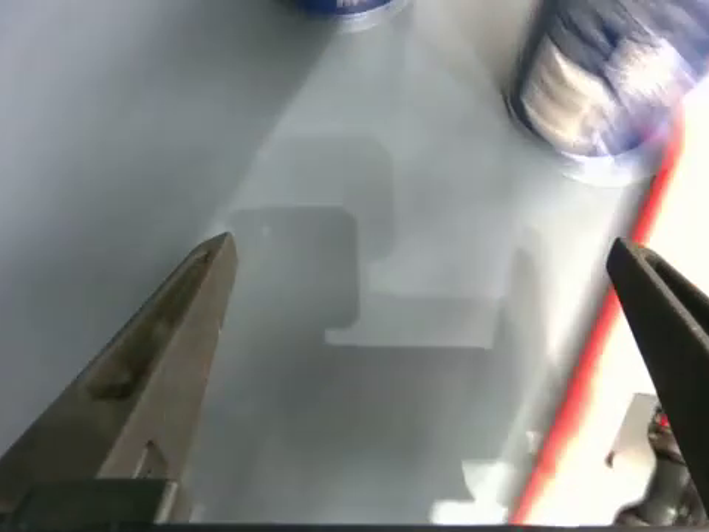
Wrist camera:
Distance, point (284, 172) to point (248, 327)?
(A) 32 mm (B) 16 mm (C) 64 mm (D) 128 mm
C
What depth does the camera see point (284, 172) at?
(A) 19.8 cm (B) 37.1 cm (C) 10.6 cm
A
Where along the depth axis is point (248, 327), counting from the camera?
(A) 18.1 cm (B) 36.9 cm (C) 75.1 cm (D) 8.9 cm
A
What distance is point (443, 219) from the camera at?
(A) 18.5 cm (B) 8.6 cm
A
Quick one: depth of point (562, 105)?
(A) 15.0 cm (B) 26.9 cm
A
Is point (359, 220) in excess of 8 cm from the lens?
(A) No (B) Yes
B
